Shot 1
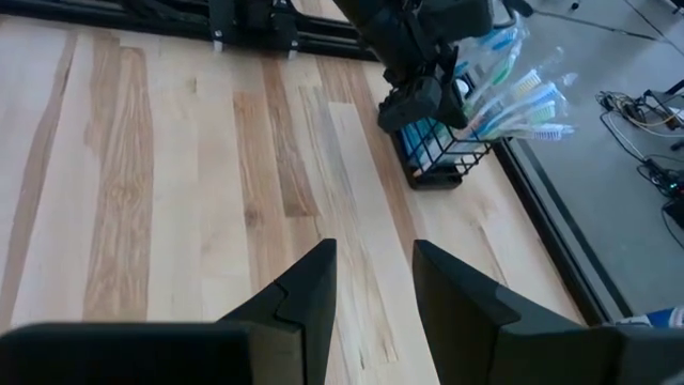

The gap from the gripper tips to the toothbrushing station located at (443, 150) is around 320 mm.
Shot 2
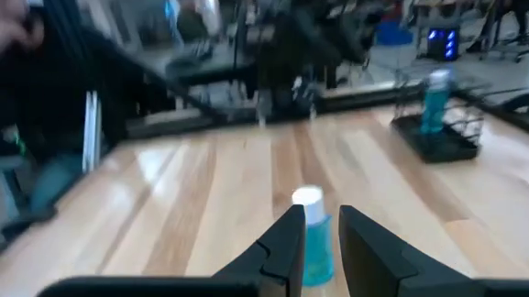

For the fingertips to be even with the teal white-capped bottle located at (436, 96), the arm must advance 354 mm.
